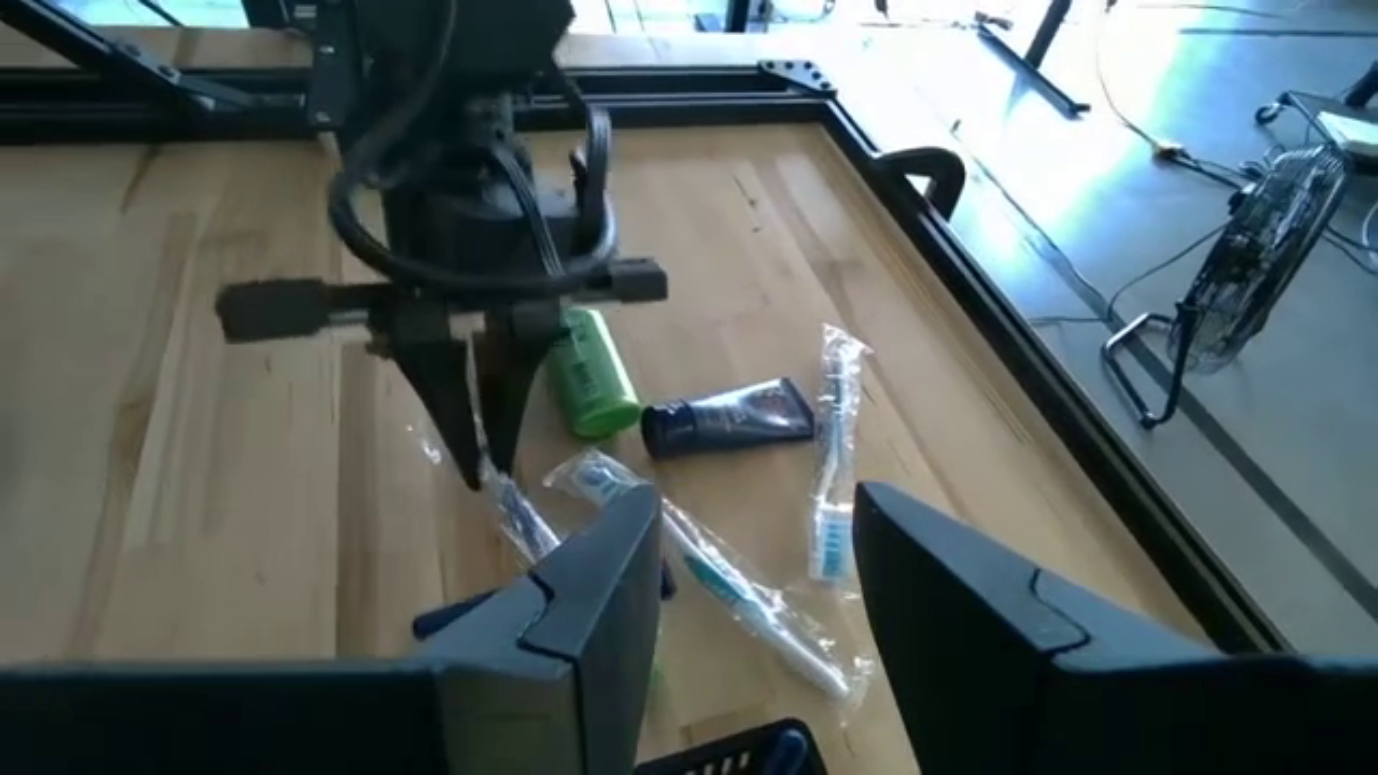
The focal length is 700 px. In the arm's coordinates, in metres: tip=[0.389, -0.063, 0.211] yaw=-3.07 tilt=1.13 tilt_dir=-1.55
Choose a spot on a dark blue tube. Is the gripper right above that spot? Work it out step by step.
Dark blue tube: pixel (733, 416)
Going straight down, the gripper lands: below the image
Offset right in the image ≈ 0.025 m
Offset up in the image ≈ 0.188 m
Image right, in the arm's axes = (cos(yaw), sin(yaw)) = (cos(-3.07), sin(-3.07)) = (-0.997, -0.072)
Image up, in the arm's axes = (-sin(yaw), cos(yaw)) = (0.072, -0.997)
Move = offset right · image right + offset up · image up = 0.025 · (-0.997, -0.072) + 0.188 · (0.072, -0.997) = (-0.011, -0.189) m
Target = tip + move = (0.389, -0.063) + (-0.011, -0.189) = (0.378, -0.252) m
Distance to move = √((-0.011)² + (-0.189)²) = 0.189 m
Lined up (within 0.02 m)? 0.189 ≥ 0.02, so no
